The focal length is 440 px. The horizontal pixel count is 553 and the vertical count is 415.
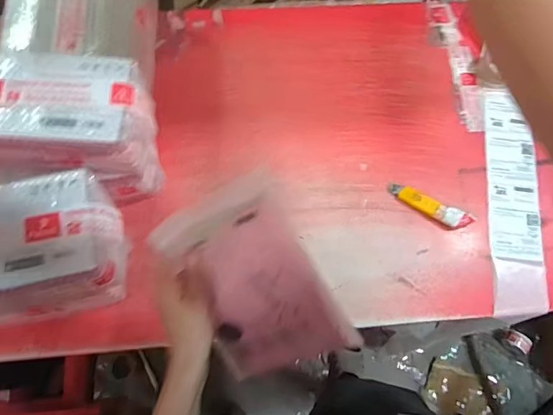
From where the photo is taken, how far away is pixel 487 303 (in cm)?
83.0

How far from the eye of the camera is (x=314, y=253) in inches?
32.87

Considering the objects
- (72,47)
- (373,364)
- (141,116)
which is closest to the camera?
(141,116)

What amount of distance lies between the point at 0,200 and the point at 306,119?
583 millimetres

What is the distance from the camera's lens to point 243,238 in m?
0.506

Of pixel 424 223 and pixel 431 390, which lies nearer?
pixel 424 223

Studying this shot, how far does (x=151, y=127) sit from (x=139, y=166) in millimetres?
71

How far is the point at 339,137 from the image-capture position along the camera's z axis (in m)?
0.928

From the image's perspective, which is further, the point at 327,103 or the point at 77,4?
the point at 327,103

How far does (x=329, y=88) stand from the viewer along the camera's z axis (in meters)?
0.972

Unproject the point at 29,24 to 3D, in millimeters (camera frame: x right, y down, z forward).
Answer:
(-447, -331, 806)

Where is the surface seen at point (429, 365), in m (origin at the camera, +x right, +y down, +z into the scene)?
(0.582, 0.601, 1.687)

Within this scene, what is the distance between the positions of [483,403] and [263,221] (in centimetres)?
151.7

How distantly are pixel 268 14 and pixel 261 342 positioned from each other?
756mm

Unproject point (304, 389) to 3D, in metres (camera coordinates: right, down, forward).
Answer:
(0.094, 0.620, 1.515)

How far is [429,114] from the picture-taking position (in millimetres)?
948

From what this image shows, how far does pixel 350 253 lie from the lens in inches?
33.15

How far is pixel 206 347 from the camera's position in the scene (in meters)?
0.515

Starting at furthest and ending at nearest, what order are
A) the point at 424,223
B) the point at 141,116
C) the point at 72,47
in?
the point at 424,223 > the point at 72,47 > the point at 141,116

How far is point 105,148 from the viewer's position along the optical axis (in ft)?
2.120

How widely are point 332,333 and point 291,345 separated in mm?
59

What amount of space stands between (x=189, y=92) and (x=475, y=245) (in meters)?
0.652

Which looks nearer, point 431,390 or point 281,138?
point 281,138
